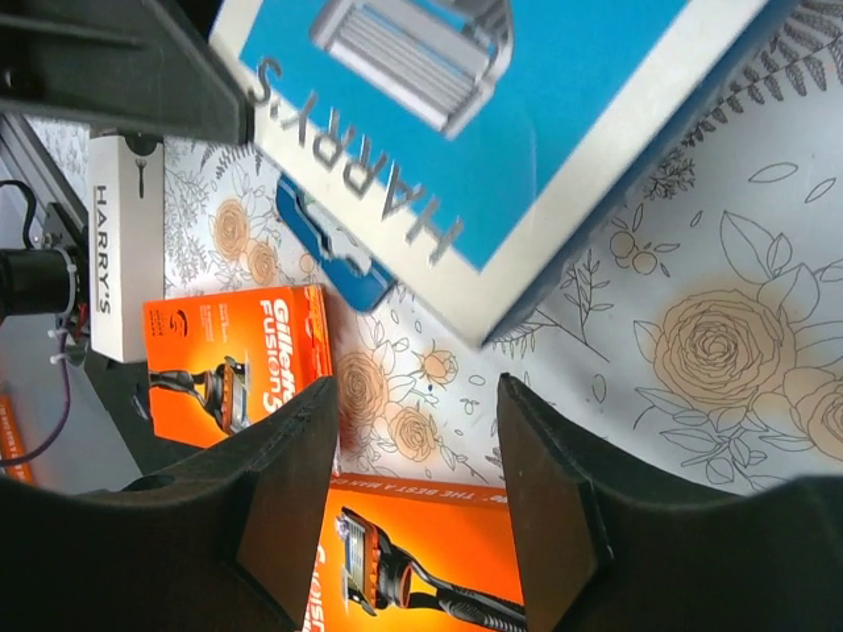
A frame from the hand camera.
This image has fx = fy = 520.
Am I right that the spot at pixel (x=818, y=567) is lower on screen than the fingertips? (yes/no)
yes

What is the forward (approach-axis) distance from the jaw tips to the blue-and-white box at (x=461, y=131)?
2.3 centimeters

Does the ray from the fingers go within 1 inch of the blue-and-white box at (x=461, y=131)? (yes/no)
no

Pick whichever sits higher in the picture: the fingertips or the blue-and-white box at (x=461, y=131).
the blue-and-white box at (x=461, y=131)

